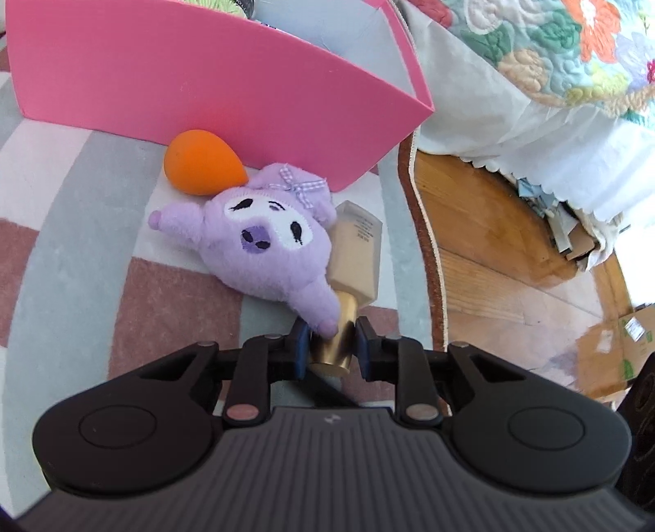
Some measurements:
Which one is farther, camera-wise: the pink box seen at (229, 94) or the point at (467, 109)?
The point at (467, 109).
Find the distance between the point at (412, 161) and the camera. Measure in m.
~0.340m.
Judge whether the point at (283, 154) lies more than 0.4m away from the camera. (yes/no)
No.
